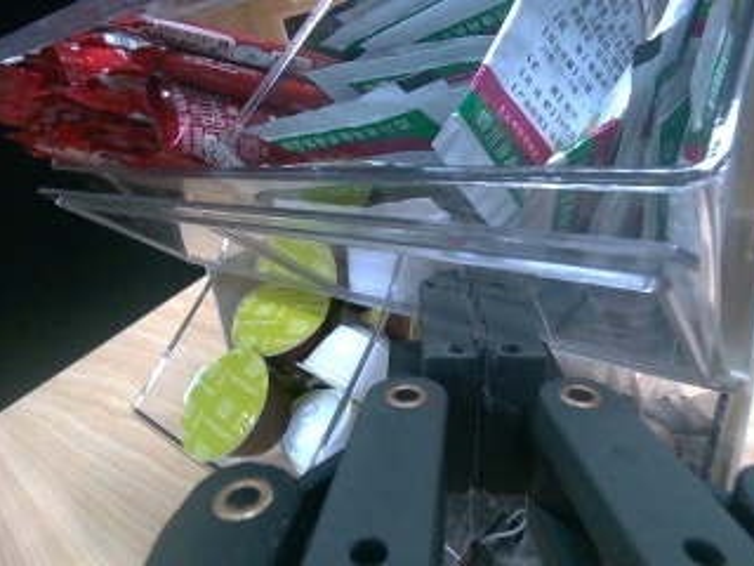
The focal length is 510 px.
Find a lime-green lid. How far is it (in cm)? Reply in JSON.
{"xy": [227, 395], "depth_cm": 23.2}
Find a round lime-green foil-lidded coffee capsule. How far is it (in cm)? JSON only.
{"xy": [279, 319], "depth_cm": 25.7}
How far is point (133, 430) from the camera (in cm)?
38.0
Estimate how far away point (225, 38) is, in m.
0.15
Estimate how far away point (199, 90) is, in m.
0.15
